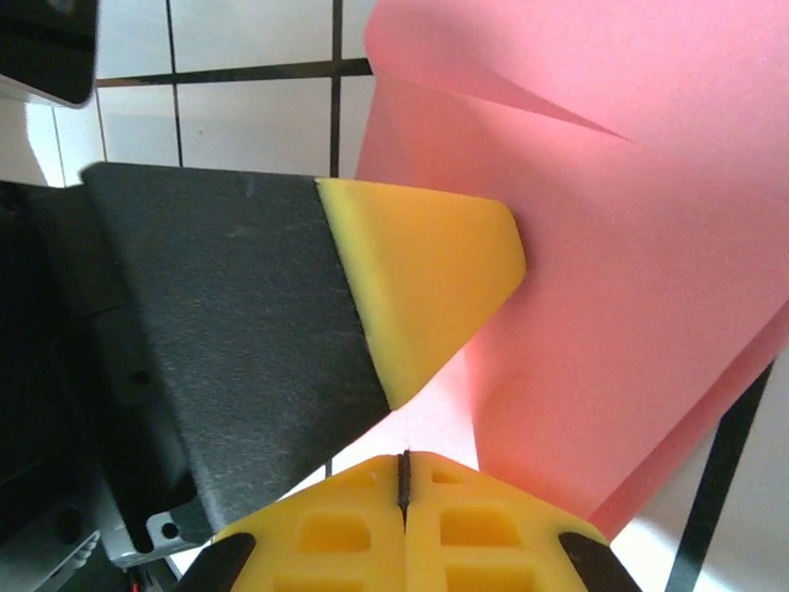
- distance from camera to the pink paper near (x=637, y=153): 8 cm
